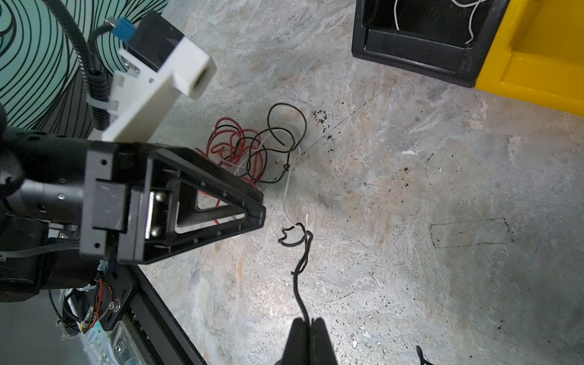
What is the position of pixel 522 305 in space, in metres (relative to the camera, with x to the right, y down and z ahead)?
(0.166, 0.083, 0.166)

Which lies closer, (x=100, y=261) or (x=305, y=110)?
(x=305, y=110)

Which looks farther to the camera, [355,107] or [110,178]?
[355,107]

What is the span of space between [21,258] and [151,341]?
0.538 feet

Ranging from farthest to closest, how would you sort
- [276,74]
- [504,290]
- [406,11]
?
[276,74]
[406,11]
[504,290]

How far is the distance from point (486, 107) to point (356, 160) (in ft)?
0.396

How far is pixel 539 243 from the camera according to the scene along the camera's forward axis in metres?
0.172

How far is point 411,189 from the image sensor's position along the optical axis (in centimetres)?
22.4

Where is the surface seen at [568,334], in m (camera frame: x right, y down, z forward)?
(0.185, 0.095, 0.152)

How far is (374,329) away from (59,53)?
0.692 meters

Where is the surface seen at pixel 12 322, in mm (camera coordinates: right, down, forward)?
(-490, 232, 466)

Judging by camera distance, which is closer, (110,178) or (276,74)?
(110,178)

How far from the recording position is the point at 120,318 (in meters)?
0.344

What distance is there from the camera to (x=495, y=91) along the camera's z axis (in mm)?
187

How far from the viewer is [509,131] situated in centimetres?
20.0

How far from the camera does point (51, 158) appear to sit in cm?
16.7

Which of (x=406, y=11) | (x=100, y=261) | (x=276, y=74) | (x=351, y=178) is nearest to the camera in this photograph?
(x=351, y=178)

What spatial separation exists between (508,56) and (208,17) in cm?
46.2

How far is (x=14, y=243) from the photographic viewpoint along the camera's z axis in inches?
11.49

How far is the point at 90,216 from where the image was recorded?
148mm

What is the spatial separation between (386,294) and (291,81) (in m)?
0.258

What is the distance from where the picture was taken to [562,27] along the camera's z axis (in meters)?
0.198

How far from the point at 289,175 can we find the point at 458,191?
0.551ft
